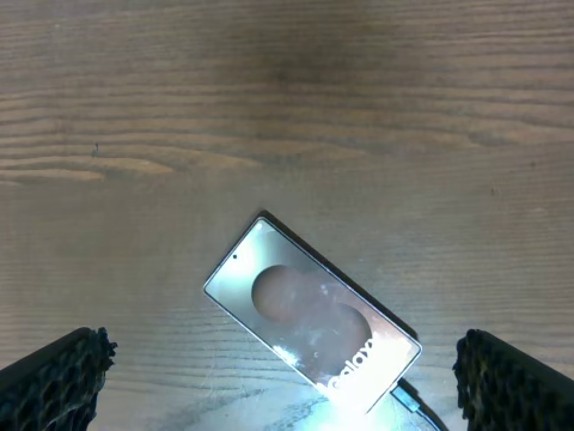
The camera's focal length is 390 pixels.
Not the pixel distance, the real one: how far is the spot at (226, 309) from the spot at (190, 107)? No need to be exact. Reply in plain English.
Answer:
Around 167 mm.
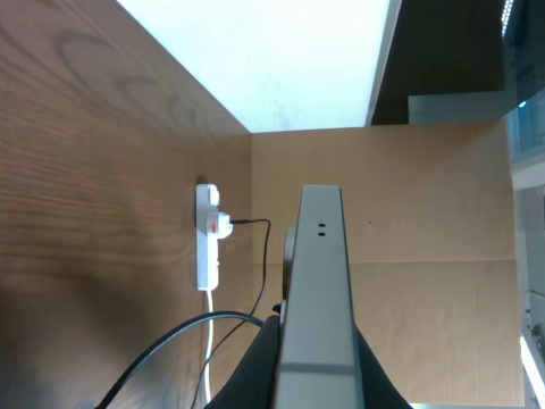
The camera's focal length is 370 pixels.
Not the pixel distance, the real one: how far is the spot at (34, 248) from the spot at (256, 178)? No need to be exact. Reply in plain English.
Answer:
Around 839 mm.
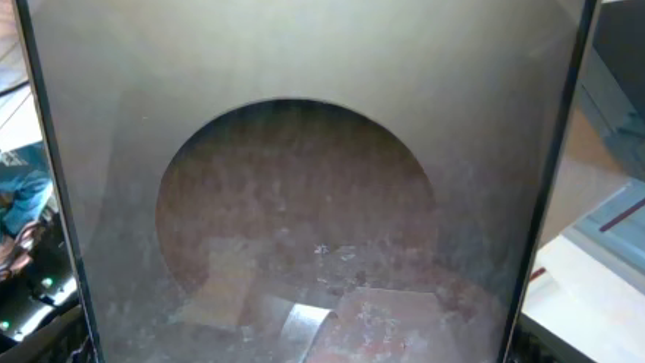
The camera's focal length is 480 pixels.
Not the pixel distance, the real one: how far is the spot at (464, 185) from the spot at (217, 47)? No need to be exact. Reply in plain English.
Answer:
Around 45 mm.
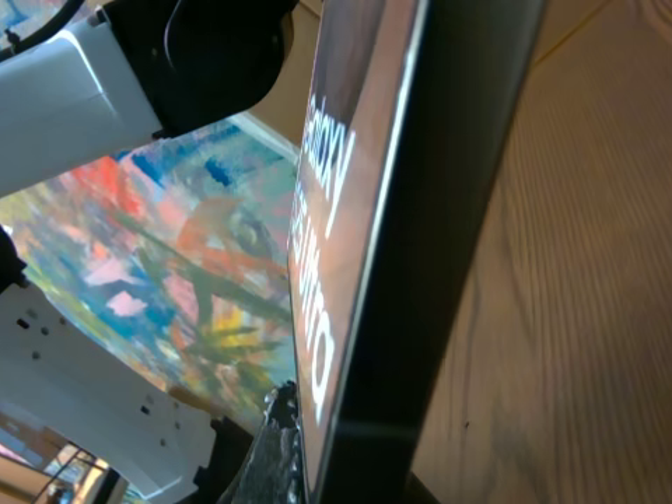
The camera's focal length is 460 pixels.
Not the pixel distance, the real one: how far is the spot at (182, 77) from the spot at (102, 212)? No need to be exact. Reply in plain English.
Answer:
Around 948 mm.
